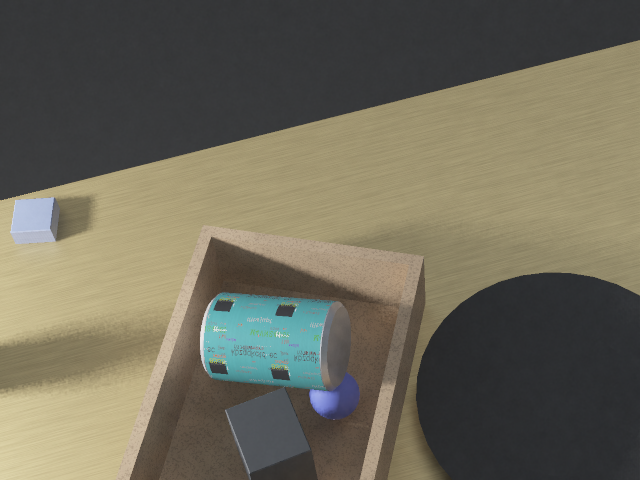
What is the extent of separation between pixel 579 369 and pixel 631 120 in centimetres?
29.1

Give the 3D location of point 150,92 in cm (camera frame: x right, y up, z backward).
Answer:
(-29.4, 25.6, -221.8)

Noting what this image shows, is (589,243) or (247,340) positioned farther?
(589,243)

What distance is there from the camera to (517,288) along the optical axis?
1.143 m

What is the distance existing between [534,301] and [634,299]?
87mm

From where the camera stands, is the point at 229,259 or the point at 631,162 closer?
the point at 229,259

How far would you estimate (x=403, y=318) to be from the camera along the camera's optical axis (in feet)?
3.499

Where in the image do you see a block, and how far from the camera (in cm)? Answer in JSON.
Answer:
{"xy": [35, 220], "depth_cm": 123.0}

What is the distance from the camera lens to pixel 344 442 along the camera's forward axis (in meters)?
1.085

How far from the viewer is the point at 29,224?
1227 mm

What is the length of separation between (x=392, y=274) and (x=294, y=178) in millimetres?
190

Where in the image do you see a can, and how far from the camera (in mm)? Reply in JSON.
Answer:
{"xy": [276, 341], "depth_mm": 1026}

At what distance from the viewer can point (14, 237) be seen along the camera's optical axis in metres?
1.231

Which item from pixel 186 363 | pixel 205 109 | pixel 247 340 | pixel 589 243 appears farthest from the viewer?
pixel 205 109

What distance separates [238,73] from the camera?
2.225 meters

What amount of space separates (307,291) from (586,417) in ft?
0.900

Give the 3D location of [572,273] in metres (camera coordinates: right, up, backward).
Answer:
(0.226, -0.030, -1.145)

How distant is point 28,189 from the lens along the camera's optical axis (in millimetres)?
2117

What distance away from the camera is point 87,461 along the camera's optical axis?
43.29 inches
